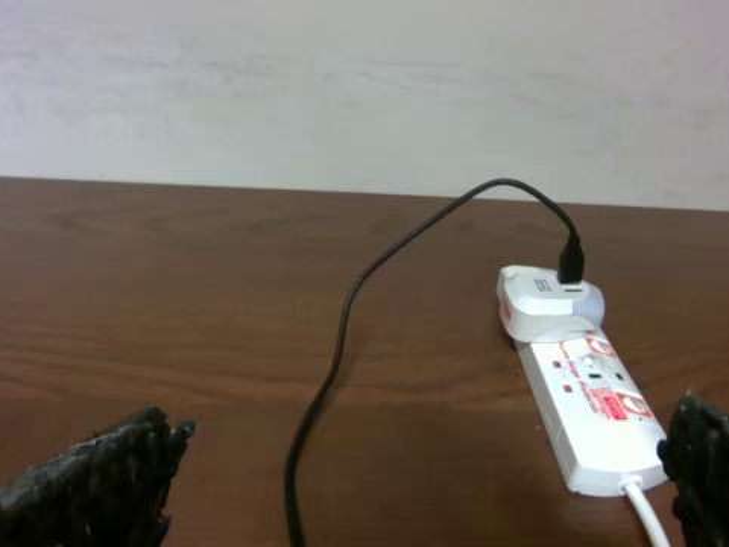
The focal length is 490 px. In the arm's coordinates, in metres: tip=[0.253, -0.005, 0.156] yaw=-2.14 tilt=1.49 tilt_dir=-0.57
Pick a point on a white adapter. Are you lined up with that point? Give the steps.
White adapter: pixel (605, 432)
Spot straight below the gripper: below the picture
Error right in the picture ≈ 0.118 m
Error up in the picture ≈ 0.133 m
Picture right, in the arm's axes = (cos(yaw), sin(yaw)) = (cos(-2.14), sin(-2.14)) = (-0.539, -0.842)
Picture up, in the arm's axes = (-sin(yaw), cos(yaw)) = (0.842, -0.539)
Move = error right · picture right + error up · picture up = 0.118 · (-0.539, -0.842) + 0.133 · (0.842, -0.539) = (0.048, -0.171) m
New position = tip + move = (0.253, -0.005) + (0.048, -0.171) = (0.301, -0.176) m
Distance to move = √(0.048² + (-0.171)²) = 0.178 m
Lined up (within 0.02 m)? 0.178 ≥ 0.02, so no
